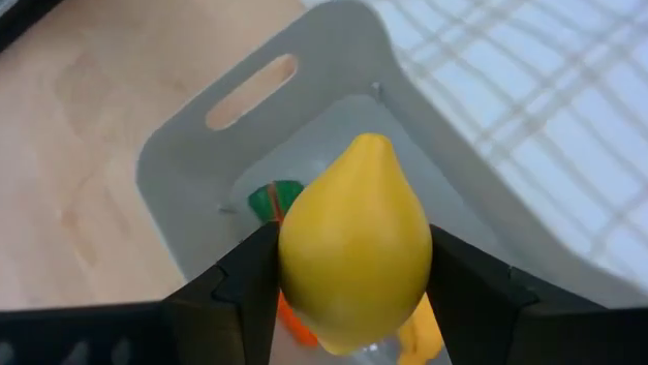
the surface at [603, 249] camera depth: 0.163 m.
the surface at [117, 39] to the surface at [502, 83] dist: 0.295 m.
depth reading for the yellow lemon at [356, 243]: 0.077 m.
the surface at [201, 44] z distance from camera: 0.260 m.
